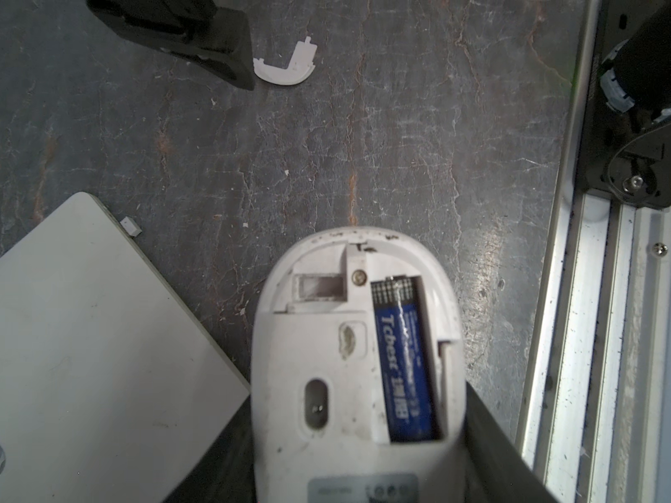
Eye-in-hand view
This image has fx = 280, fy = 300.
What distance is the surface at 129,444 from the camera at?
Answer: 21.0 centimetres
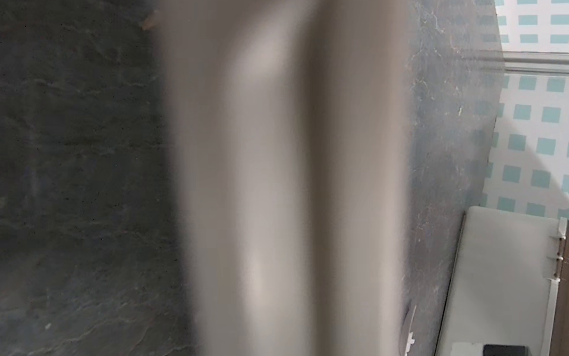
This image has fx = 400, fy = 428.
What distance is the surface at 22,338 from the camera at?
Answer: 12.1 centimetres
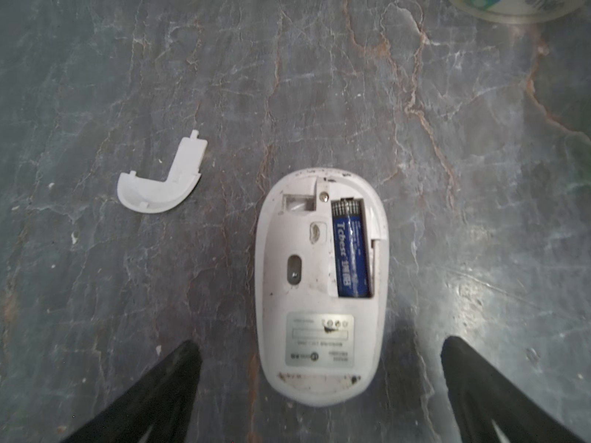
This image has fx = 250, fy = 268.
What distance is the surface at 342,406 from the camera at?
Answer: 11.8 centimetres
